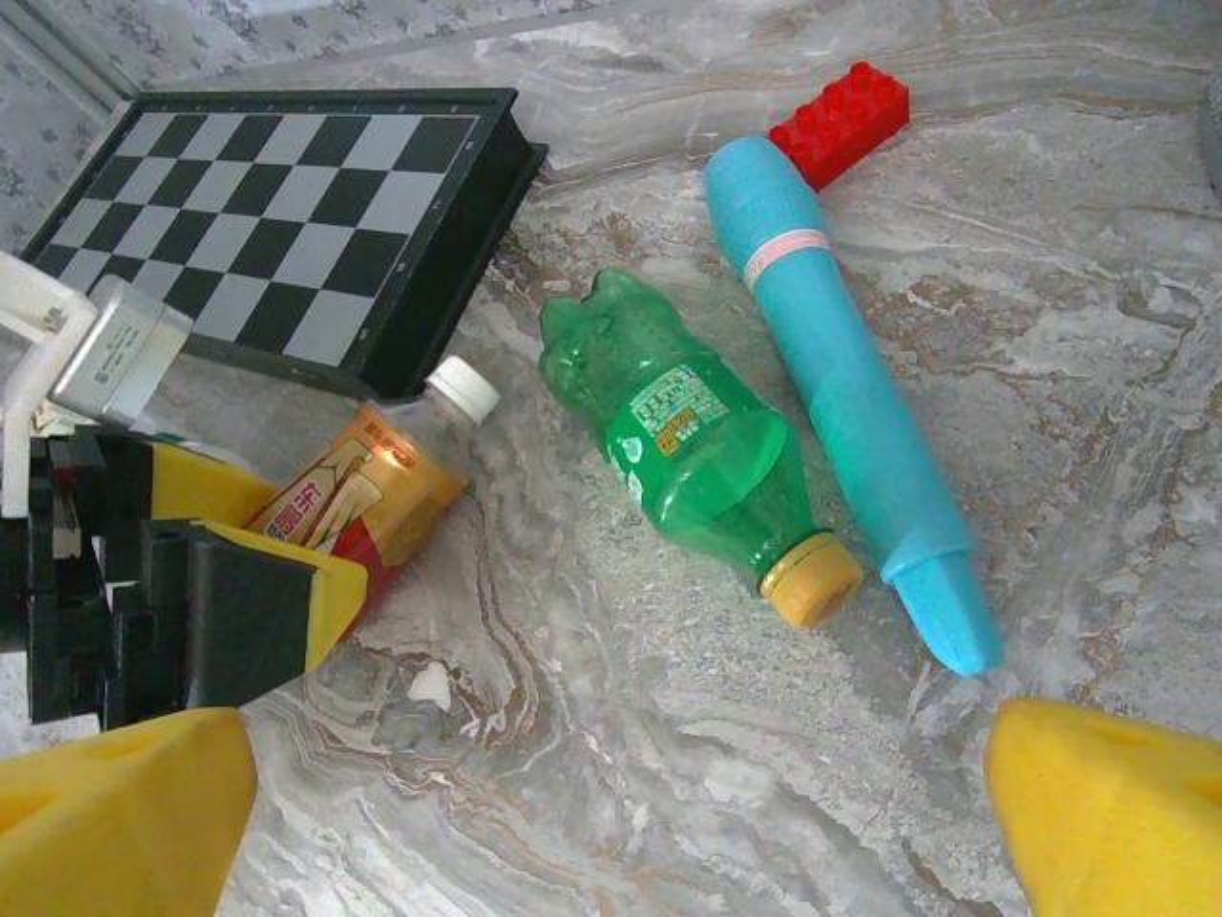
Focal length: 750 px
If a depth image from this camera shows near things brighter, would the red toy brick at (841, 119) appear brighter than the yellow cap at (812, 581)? no
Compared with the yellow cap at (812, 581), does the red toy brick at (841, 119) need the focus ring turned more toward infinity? yes
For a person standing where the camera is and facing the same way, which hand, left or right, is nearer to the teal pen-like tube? right
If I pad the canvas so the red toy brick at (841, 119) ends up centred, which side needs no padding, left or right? left
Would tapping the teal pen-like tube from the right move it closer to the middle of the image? yes
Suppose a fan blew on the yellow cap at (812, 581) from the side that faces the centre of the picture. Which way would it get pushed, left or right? right
